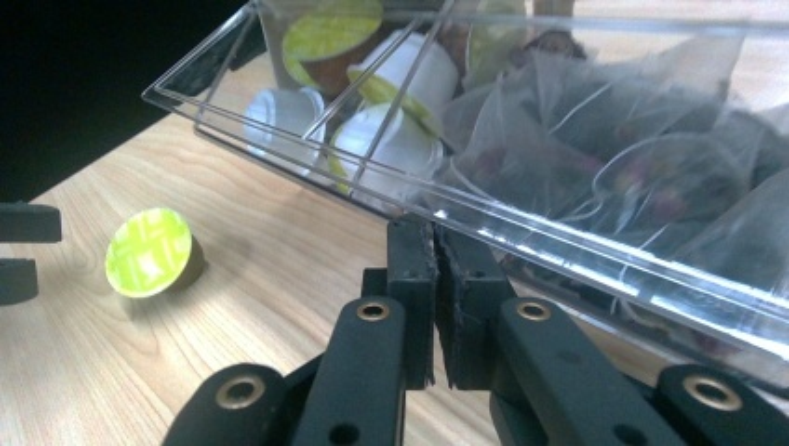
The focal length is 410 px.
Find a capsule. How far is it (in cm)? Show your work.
Position in the image: (149, 251)
Edges: (107, 264), (193, 241)
Size in pixels = sqrt((193 - 107)**2 + (264 - 241)**2) = 89 px
True size ~ 5.2 cm
Distance from the camera = focal length * true size / size in pixels = 410 * 5.2 / 89 = 24.0 cm
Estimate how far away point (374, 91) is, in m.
0.180
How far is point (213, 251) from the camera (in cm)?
26.9
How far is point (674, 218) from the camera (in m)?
0.116
